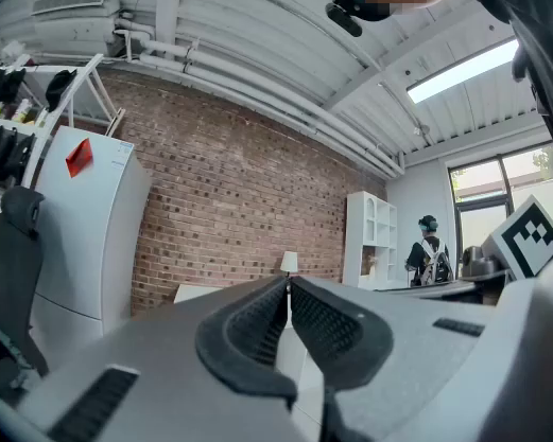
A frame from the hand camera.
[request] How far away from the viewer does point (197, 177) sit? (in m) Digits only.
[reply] 1.24
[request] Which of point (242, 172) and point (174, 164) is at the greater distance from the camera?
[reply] point (242, 172)
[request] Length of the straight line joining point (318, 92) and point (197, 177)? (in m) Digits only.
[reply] 1.63
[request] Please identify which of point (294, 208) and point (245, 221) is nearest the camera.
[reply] point (245, 221)
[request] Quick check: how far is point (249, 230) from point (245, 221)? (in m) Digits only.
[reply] 0.09
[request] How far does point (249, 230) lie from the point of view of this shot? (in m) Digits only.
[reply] 1.44
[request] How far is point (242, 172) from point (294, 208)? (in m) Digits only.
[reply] 0.65
